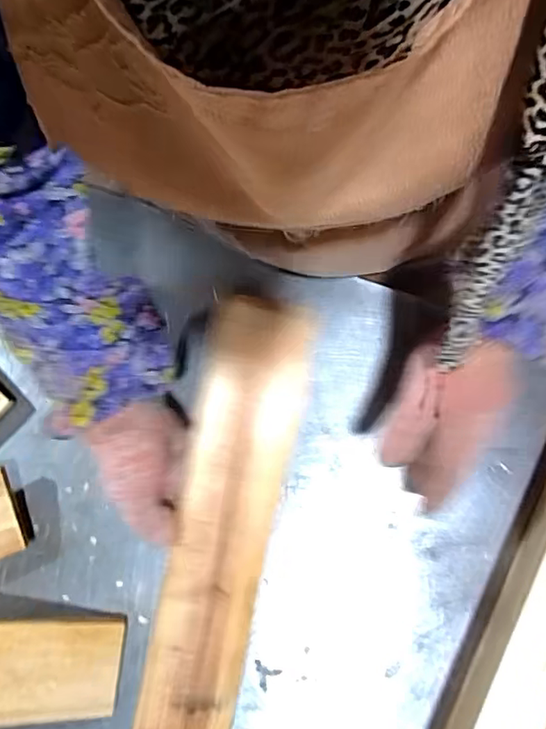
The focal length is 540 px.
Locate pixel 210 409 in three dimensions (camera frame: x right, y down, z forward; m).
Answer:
(-0.051, 0.037, 0.442)

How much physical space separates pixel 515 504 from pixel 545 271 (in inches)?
10.01

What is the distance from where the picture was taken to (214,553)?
0.444 meters

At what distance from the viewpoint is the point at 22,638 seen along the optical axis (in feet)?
1.542

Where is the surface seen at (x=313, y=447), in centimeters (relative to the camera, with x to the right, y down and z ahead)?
(4.0, 8.2, 53.8)

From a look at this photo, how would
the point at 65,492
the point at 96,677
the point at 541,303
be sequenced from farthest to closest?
the point at 65,492 → the point at 96,677 → the point at 541,303

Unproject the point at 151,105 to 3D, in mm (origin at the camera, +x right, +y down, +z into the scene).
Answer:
(-51, -109, 229)

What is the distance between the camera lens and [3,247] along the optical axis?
368 millimetres

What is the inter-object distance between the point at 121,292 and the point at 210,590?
0.248 meters

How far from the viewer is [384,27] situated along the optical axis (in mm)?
191

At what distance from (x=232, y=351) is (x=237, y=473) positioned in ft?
0.330

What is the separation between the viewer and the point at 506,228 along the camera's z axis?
262 millimetres

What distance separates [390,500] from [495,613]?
0.128 m

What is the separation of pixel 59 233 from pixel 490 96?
0.968 feet

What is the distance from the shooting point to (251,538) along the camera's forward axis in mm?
452

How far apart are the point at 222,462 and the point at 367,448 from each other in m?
0.163

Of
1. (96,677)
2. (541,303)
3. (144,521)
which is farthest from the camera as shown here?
(96,677)

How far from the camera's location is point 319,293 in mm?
573

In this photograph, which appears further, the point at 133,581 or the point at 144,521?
the point at 133,581

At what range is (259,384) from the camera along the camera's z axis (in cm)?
44.8

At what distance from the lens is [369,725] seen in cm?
48.3

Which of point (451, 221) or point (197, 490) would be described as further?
point (451, 221)

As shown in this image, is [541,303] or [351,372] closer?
[541,303]
